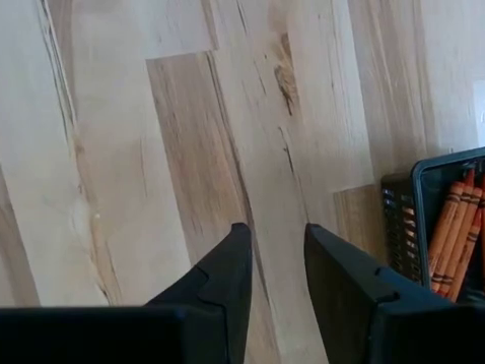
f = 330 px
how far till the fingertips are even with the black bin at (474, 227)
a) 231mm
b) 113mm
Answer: b
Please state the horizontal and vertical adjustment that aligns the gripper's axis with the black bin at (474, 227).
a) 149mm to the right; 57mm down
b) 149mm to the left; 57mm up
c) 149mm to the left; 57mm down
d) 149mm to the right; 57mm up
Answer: a
